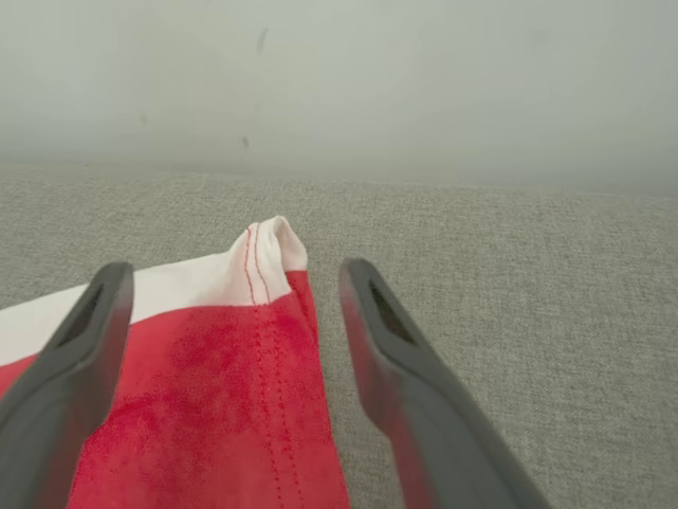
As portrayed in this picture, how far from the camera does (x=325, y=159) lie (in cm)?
43.7

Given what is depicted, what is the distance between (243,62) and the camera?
385 millimetres

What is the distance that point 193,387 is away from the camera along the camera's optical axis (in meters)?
0.156

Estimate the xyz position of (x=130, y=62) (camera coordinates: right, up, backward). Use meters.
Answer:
(-0.165, 0.153, -0.394)

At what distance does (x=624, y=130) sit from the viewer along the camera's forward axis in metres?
0.388

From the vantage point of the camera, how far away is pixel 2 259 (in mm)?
209

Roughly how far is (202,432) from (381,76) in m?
0.303

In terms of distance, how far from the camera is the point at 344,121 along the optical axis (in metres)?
0.410

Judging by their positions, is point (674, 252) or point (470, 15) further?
point (470, 15)

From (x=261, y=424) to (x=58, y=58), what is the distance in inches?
15.20

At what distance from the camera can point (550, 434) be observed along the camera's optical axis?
14.9 cm

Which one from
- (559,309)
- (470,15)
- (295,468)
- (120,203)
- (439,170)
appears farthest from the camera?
(439,170)

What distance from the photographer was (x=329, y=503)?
0.441ft

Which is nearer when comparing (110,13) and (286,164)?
(110,13)

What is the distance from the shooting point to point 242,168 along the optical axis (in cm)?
45.3

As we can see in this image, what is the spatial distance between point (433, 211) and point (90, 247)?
0.478 ft

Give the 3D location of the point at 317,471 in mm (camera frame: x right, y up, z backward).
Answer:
(-6, -59, -141)

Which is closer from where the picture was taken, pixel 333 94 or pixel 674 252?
pixel 674 252

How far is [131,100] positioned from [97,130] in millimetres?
54

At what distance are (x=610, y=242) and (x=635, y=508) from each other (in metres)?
0.096

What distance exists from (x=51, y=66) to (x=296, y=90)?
8.28 inches

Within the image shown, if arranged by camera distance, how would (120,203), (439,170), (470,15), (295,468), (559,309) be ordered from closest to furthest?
(295,468)
(559,309)
(120,203)
(470,15)
(439,170)

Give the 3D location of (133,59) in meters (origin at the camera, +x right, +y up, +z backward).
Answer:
(-0.162, 0.155, -0.392)
